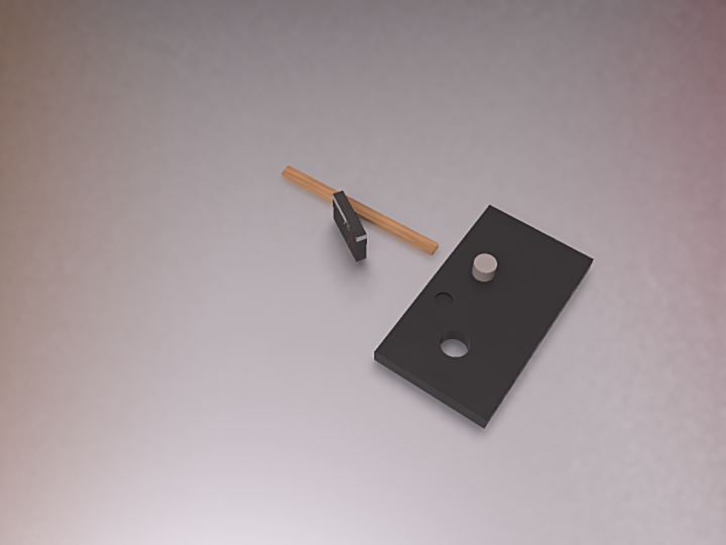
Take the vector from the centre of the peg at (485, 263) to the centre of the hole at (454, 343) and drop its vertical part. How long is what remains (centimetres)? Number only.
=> 8.0
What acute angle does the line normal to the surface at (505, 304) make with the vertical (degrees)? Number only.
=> 0
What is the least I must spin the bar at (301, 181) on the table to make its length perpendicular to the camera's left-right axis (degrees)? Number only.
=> 57
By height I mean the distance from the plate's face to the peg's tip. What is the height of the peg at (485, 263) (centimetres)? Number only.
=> 1.4
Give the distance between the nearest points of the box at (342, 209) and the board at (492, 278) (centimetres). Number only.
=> 6.6
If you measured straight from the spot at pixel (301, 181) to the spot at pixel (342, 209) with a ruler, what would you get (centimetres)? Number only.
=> 8.2
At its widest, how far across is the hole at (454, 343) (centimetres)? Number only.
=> 2.6
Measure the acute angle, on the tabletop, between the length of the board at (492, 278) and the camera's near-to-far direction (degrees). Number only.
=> 35
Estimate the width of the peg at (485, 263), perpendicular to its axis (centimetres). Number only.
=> 2.1
